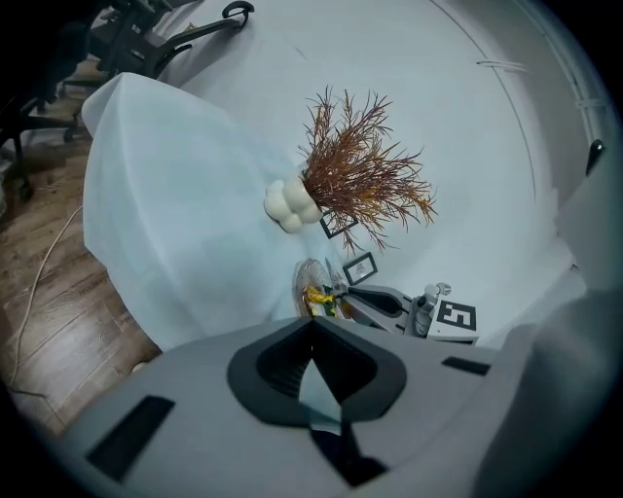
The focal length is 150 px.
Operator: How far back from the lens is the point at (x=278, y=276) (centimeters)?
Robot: 20.8 cm
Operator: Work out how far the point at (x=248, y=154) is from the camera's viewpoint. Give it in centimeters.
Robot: 25.2 cm
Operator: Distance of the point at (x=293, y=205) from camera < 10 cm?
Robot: Nope
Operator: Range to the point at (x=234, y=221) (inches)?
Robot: 6.5 in
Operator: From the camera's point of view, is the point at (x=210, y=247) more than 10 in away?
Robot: Nope
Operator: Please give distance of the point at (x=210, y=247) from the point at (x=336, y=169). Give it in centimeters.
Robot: 17.2 cm
